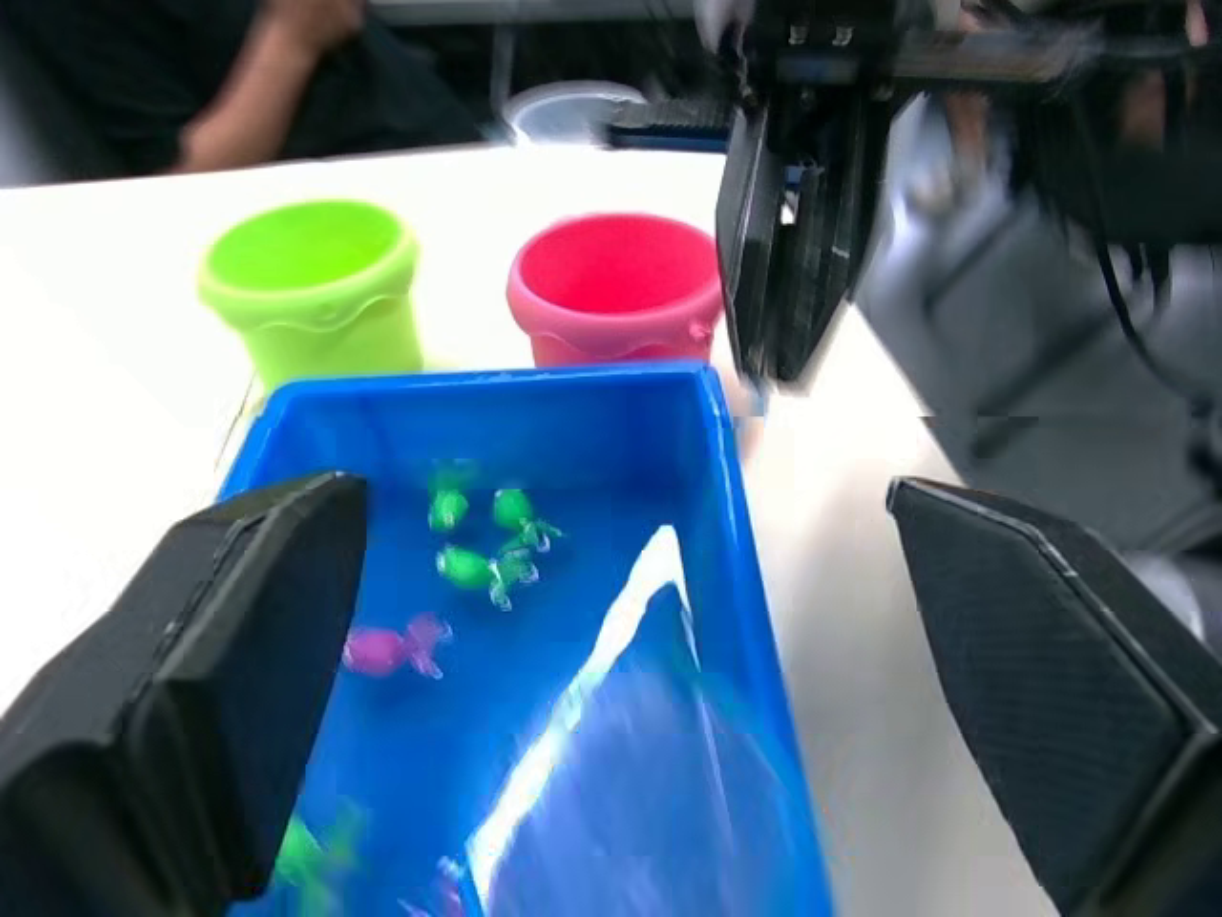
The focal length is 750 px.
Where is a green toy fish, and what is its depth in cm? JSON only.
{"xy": [510, 505], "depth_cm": 32.5}
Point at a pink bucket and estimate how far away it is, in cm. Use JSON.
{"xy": [608, 287], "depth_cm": 40.2}
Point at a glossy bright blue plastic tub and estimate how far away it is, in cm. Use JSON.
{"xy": [621, 449], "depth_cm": 31.8}
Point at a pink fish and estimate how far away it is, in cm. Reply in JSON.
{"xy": [375, 650], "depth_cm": 27.4}
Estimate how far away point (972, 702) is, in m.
0.080
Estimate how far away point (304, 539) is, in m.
0.075
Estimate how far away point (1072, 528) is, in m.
0.075
